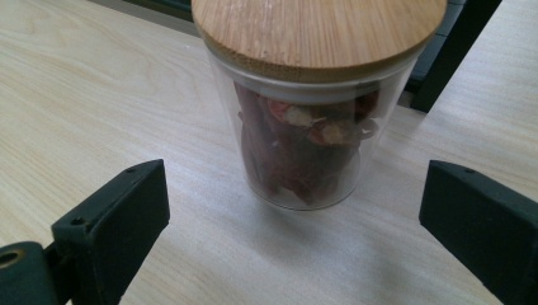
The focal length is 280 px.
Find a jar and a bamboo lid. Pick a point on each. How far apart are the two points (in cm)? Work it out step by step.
Jar: at (312, 59), depth ≈ 5.9 cm
Bamboo lid: at (296, 41), depth ≈ 6.2 cm
Gap in the image plane ≈ 0.6 cm
Depth gap = 6.2 − 5.9 = 0.3 cm
Distance = √(gap in the image plane² + depth gap²) = √(0.6² + 0.3²) = 0.7 cm
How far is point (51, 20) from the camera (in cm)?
23.6
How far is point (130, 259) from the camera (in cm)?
7.1
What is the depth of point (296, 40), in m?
0.062
